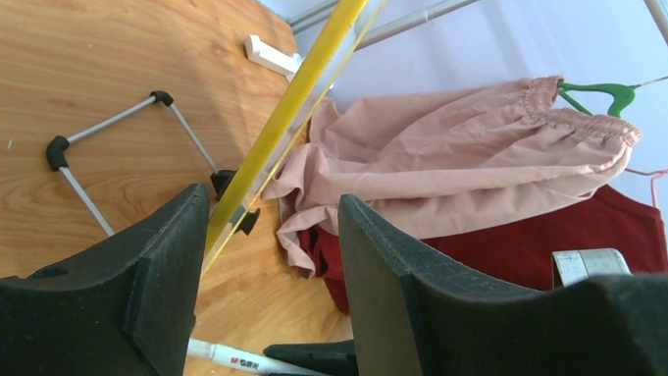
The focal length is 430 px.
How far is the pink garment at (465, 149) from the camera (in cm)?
51.8
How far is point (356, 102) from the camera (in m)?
0.85
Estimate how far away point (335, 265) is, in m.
0.58
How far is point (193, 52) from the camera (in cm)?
50.6
